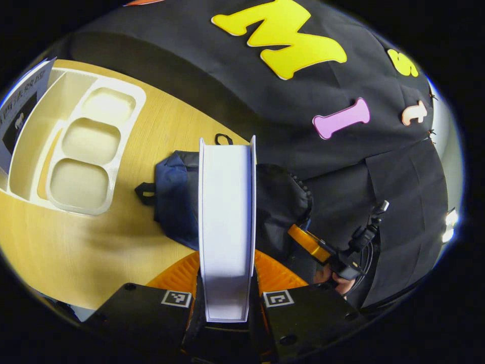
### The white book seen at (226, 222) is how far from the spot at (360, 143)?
0.774m

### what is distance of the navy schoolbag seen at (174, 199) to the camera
0.363m

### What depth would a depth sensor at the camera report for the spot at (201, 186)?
0.111m

